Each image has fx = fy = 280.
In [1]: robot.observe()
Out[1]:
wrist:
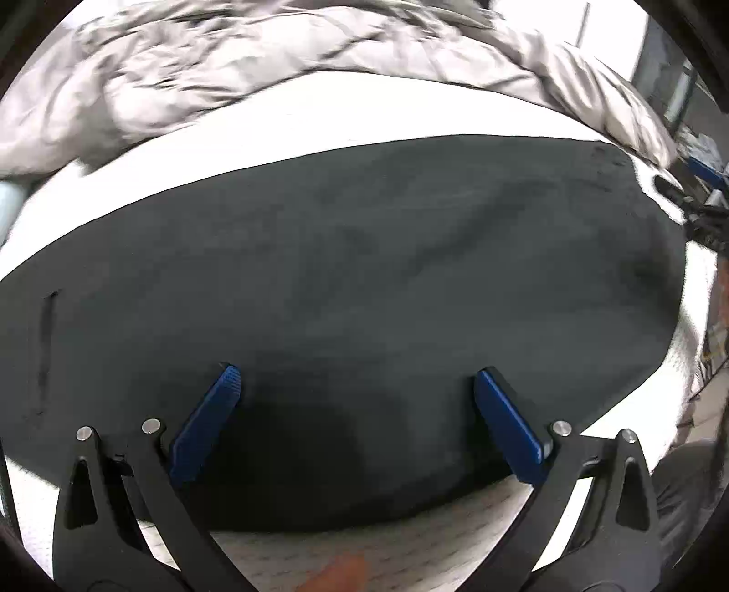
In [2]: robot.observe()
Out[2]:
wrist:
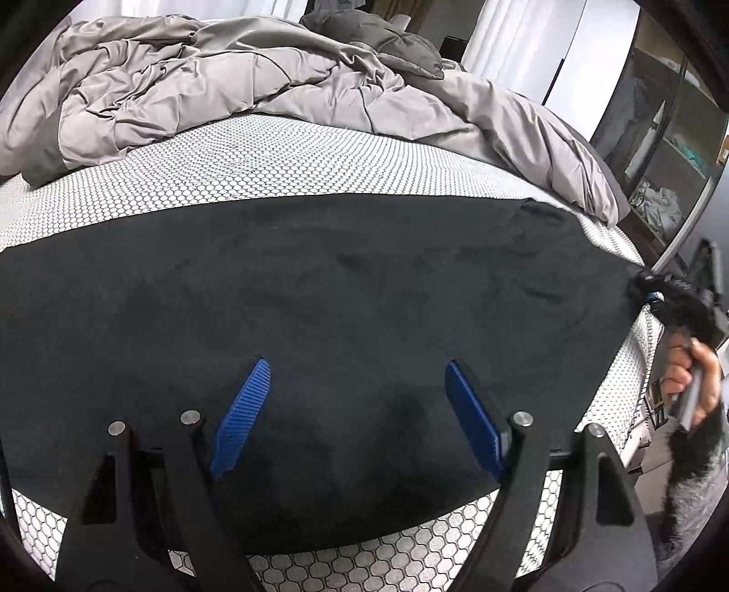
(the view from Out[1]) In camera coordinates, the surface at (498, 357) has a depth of one hundred twenty-nine millimetres.
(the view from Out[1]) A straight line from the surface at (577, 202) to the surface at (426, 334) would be two hundred thirty-one millimetres long.
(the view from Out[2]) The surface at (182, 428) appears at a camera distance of sixty-five millimetres.
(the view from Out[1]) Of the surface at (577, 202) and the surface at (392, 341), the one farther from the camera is the surface at (577, 202).
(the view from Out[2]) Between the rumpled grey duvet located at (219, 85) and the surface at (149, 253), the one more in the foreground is the surface at (149, 253).
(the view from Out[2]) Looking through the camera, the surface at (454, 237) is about two hundred ninety-eight millimetres away.
